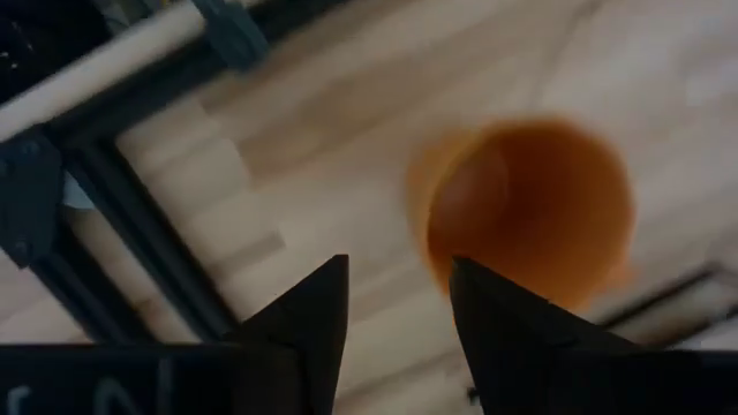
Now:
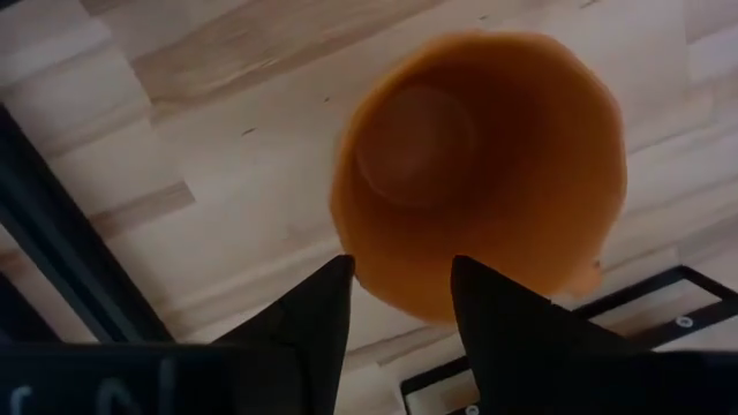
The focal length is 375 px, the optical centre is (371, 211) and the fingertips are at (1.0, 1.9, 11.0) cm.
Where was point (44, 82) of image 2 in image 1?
[171, 168]
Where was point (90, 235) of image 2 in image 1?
[208, 281]
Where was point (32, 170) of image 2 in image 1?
[168, 235]
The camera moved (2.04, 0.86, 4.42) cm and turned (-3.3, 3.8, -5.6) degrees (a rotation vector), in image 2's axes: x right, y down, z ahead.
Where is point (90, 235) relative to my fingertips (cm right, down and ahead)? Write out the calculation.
Match in image 1: (208, 281)
Lens distortion: small
Corrected for the turn = (208, 281) rotated by (3.3, -3.8, 5.6) degrees = (174, 243)
Parallax in x = 174 - 90 = 84 px
Pixels from centre = 174 - 371 = -197 px
Depth = (focal length * move right - pixels from centre * move ahead) / parallax = (375 * 2.04 - (-197) * 4.42) / 84 = (765 - (-870.74)) / 84 = 1635.74 / 84 = 19.5 cm
Right of the camera ≈ -14.8 cm
Down from the camera ≈ 1.3 cm
Offset = (right, down, depth) - fingertips = (-14.8, 1.3, 19.5) - (1.0, 1.9, 11.0) = (-15.8, -0.6, 8.5) cm
Between the fingers? no
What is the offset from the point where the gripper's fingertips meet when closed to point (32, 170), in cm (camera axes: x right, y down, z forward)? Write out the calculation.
Match in image 1: (168, 235)
Lens distortion: small
Corrected for the turn = (168, 235) rotated by (3.3, -3.8, 5.6) degrees = (134, 192)
Parallax in x = 134 - 32 = 102 px
Pixels from centre = 134 - 371 = -237 px
Depth = (focal length * move right - pixels from centre * move ahead) / parallax = (375 * 2.04 - (-237) * 4.42) / 102 = (765 - (-1047.54)) / 102 = 1812.54 / 102 = 17.8 cm
Right of the camera ≈ -16.3 cm
Down from the camera ≈ -2.0 cm
Offset = (right, down, depth) - fingertips = (-16.3, -2.0, 17.8) - (1.0, 1.9, 11.0) = (-17.3, -3.9, 6.8) cm
Between the fingers? no
